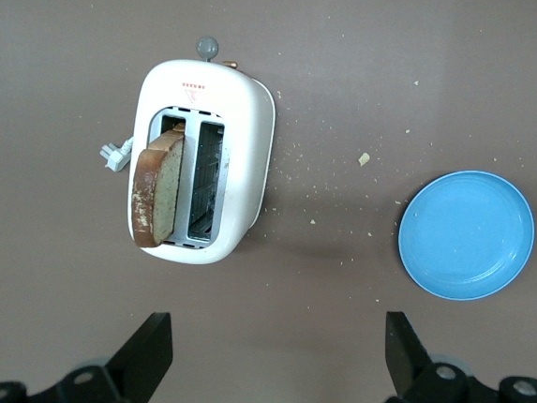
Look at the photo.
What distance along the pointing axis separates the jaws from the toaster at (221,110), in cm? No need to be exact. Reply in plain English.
Only counting the approach direction, the toaster at (221,110) is forward of the fingertip plane by 22 centimeters.

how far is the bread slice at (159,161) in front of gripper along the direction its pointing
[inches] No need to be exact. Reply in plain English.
Measured along the approach axis, the fingertips are short of the bread slice at (159,161) by 6 inches.

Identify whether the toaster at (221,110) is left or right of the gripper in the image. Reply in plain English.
To center on the toaster at (221,110), the arm must translate left.

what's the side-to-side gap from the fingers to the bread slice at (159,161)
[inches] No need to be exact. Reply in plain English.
Lining my fingers up with the bread slice at (159,161) takes a sideways move of 5 inches to the left.

